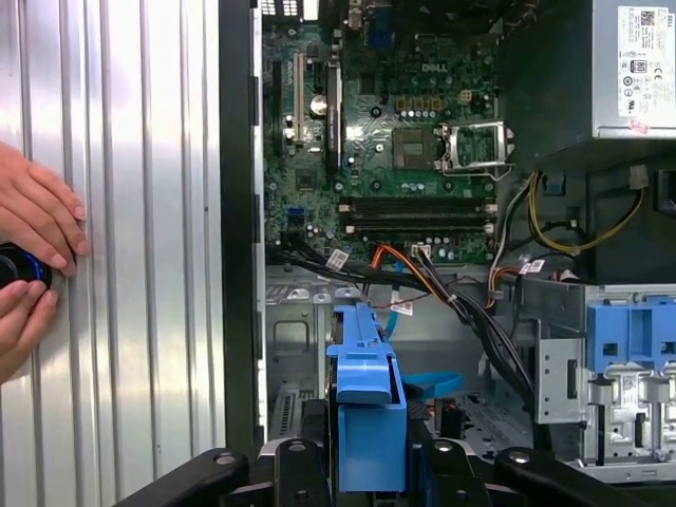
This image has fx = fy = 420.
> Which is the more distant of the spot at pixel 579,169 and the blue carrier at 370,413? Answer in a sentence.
Of the spot at pixel 579,169 and the blue carrier at 370,413, the one sitting further away is the spot at pixel 579,169.
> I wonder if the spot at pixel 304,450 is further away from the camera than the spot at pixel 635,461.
No
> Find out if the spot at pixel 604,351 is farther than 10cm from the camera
Yes
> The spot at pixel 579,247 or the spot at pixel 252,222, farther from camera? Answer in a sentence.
Of the spot at pixel 579,247 and the spot at pixel 252,222, the one with the larger depth is the spot at pixel 579,247.
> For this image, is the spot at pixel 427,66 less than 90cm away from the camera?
Yes
